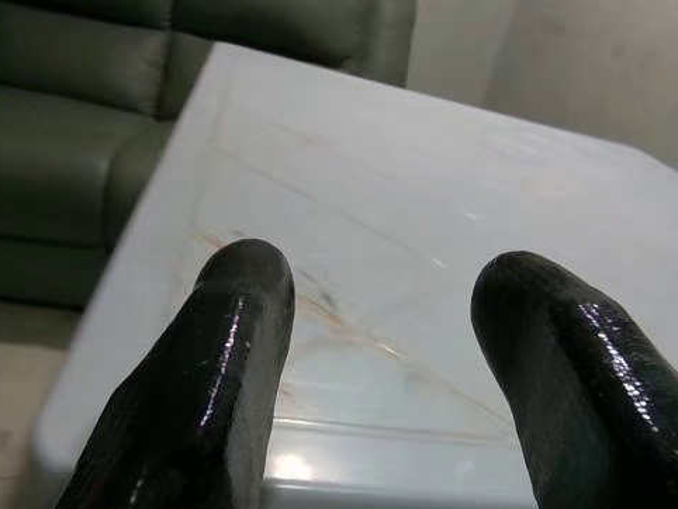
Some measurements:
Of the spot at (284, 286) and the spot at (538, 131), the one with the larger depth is the spot at (538, 131).
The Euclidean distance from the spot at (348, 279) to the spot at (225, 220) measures 8.9 cm.
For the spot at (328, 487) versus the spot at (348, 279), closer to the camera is the spot at (328, 487).
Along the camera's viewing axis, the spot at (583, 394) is 6.7 cm out.
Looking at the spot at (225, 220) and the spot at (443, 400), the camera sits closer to the spot at (443, 400).
